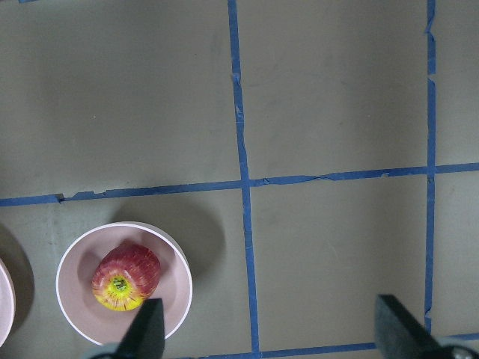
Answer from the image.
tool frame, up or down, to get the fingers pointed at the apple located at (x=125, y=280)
Down.
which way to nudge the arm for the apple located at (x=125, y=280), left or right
Left.
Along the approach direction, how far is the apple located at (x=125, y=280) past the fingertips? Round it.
Around 21 cm.
